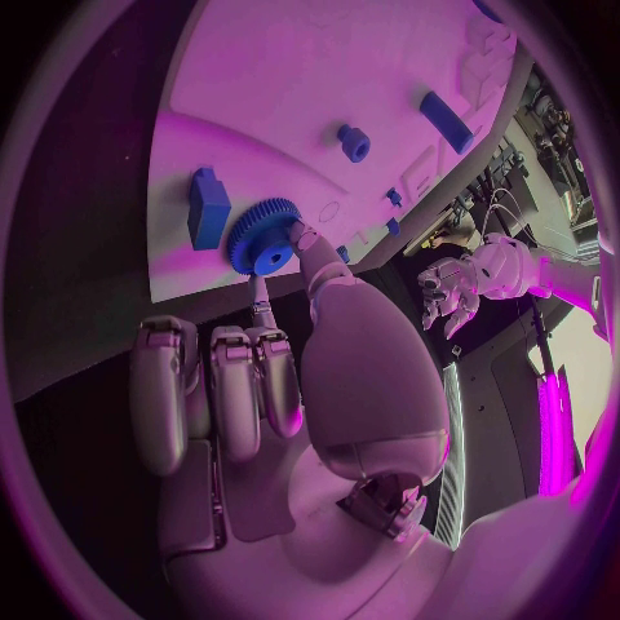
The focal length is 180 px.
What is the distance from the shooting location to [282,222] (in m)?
0.115

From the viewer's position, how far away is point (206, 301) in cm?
16.0

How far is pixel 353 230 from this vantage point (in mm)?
223

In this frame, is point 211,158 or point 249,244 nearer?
point 211,158

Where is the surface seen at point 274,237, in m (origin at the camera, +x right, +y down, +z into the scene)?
(-0.021, -0.040, 0.115)

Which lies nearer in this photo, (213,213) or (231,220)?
(213,213)

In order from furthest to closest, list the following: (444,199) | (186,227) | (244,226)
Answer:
1. (444,199)
2. (244,226)
3. (186,227)

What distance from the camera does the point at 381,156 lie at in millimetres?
109

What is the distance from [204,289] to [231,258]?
4.8 centimetres

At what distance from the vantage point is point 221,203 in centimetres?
5.8

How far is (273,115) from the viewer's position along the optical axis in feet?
0.166

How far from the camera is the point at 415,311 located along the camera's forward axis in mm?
2195

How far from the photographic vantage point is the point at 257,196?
96 millimetres

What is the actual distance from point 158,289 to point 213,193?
8.6 centimetres

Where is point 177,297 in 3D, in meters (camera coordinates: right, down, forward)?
(-0.107, -0.008, 0.123)

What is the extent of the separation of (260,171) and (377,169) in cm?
10.1

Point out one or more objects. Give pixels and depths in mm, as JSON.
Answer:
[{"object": "blue block", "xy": [207, 208], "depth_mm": 55}, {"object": "gear", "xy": [264, 235], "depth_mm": 114}]

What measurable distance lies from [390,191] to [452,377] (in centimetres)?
290.7
